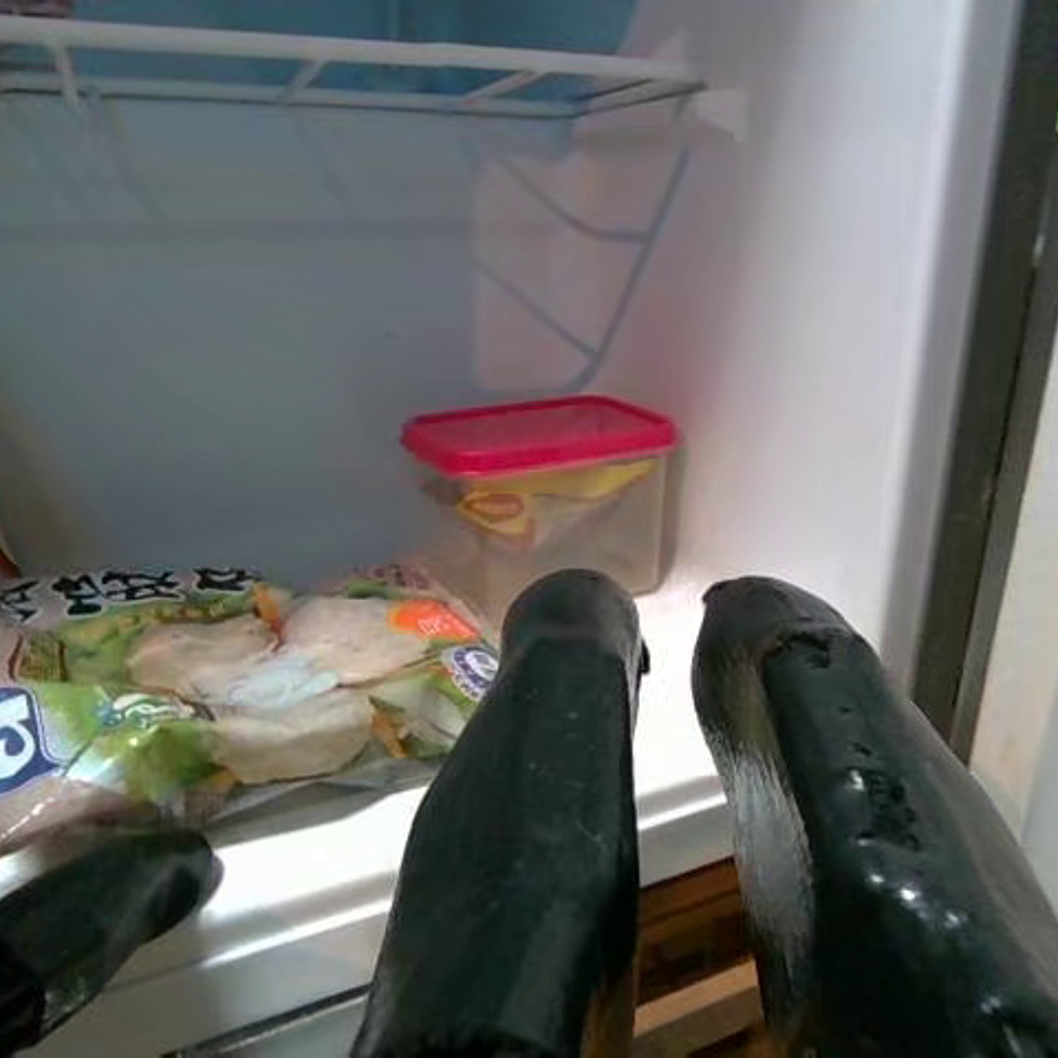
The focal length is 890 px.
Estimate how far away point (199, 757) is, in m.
0.226
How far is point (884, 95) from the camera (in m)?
0.222
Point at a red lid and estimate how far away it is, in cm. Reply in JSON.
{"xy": [512, 439], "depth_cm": 34.0}
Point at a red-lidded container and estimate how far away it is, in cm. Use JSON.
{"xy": [545, 486], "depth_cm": 34.6}
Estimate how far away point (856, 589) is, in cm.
25.8
